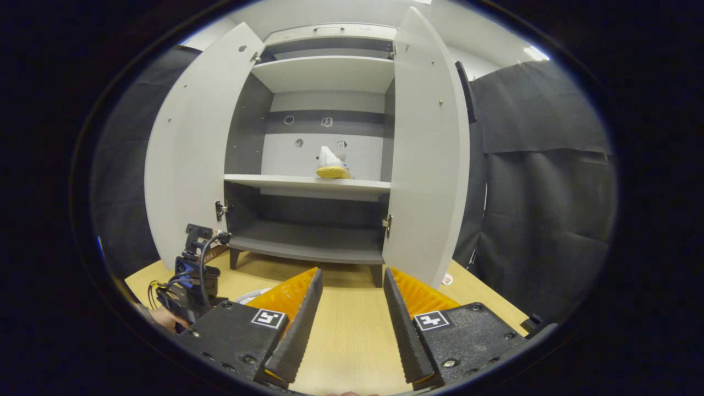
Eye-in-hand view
Depth-wise, which is further back, the spot at [450, 111] or the spot at [322, 170]?
the spot at [322, 170]

Which is closer to where the photo was taken from, the spot at [249, 311] or the spot at [464, 232]?
the spot at [249, 311]

What is the depth value of the spot at [206, 153], in m? Roughly is fine.
0.30 m

